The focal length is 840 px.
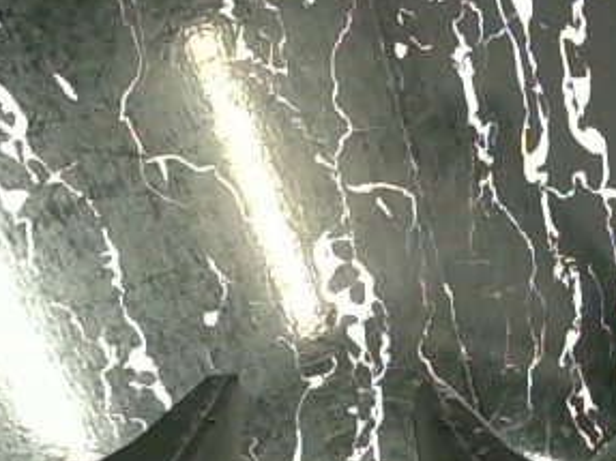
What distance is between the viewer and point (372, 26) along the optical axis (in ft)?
1.115

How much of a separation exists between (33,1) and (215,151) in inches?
3.04

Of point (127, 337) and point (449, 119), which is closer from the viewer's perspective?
point (127, 337)

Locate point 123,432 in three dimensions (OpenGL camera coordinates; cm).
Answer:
(-6.4, -7.0, -29.0)

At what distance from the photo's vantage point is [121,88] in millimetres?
280

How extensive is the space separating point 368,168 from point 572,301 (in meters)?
0.158

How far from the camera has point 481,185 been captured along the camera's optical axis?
1.266 ft

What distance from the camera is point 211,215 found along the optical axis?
0.997ft

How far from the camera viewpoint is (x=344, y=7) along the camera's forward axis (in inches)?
13.03

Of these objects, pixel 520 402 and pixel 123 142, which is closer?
pixel 123 142

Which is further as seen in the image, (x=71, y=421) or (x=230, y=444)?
(x=71, y=421)

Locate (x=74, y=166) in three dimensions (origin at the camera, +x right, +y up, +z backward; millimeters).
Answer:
(-75, 20, -273)

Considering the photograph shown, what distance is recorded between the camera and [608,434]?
0.468 metres

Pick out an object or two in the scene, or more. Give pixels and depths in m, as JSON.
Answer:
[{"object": "table", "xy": [78, 93], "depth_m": 0.272}]

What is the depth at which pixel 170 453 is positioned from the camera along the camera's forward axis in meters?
0.101

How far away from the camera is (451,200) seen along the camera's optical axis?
0.375 meters

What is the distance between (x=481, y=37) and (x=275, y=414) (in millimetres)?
189

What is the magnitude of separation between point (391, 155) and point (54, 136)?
142 mm
